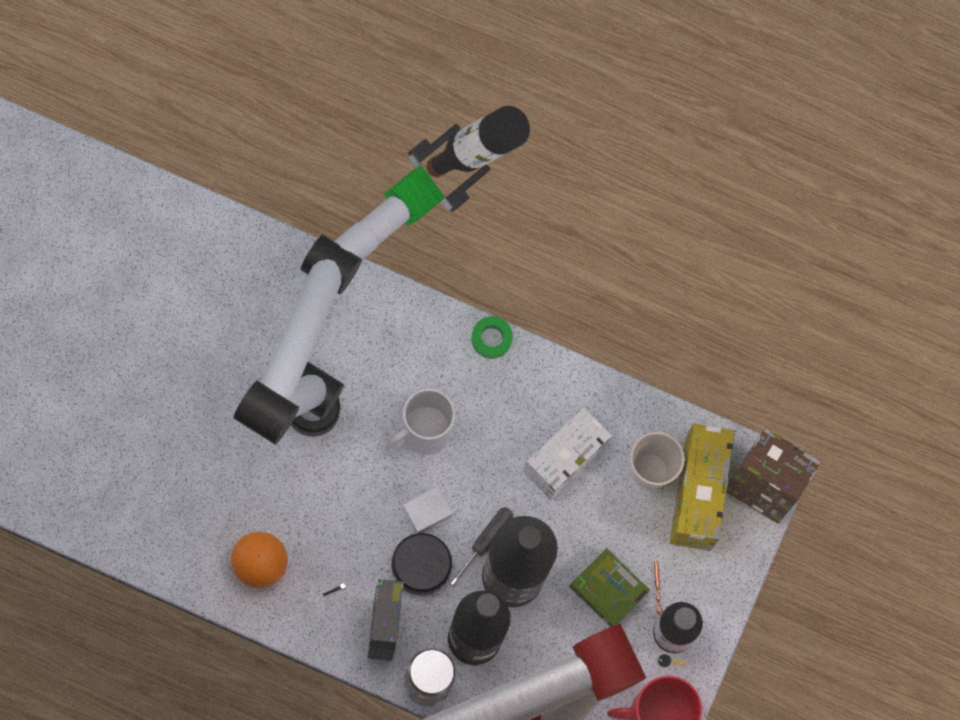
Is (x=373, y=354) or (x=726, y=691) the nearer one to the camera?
(x=373, y=354)

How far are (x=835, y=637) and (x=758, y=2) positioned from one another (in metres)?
1.113

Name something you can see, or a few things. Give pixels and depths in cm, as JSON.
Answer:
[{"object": "box", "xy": [385, 619], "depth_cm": 416.9}, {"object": "bottle", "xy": [478, 627], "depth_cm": 412.3}]

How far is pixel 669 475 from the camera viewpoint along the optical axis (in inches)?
172.82

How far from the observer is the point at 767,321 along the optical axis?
205.50 inches

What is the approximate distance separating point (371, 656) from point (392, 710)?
734mm

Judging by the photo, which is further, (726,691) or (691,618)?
(726,691)

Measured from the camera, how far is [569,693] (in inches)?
146.78

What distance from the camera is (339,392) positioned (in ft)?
14.053

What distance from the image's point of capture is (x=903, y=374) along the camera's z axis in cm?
521.2

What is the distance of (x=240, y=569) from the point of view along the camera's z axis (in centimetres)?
428.8

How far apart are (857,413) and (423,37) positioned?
0.981 meters

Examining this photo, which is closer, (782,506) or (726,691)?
(782,506)

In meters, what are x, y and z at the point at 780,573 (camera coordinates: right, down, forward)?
(0.498, 0.354, 5.119)

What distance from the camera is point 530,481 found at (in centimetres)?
440.6

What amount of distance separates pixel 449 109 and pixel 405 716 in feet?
3.415

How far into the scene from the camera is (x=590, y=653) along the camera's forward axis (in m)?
3.710

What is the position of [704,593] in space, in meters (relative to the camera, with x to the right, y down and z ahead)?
(0.319, 0.332, 4.383)
